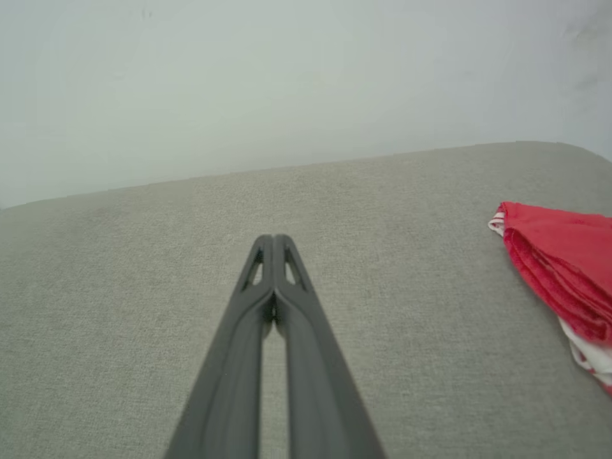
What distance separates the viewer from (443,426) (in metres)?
0.200

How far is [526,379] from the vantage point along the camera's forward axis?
0.708 ft

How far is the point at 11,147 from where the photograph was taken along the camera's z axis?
2.216 ft

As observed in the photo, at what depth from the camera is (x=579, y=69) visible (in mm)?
565

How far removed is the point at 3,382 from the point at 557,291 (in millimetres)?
456

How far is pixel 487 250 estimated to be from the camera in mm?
301

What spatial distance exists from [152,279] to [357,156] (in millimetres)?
488

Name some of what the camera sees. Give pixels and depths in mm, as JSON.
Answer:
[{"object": "garment", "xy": [596, 281], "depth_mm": 214}]

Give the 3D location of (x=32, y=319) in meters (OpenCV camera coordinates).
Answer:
(-0.284, 0.095, 0.289)

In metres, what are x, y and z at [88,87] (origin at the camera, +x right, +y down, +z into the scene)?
(-0.448, -0.296, 0.588)

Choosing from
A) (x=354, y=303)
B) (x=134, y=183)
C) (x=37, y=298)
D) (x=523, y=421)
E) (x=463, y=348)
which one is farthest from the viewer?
(x=134, y=183)

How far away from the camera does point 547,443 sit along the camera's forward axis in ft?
0.623

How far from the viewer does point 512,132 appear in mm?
636

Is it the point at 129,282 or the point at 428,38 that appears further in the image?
the point at 428,38

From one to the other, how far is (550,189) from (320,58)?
403mm

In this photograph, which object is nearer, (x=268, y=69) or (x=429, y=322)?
(x=429, y=322)

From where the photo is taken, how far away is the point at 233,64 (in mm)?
562

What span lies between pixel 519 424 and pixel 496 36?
58.5 centimetres
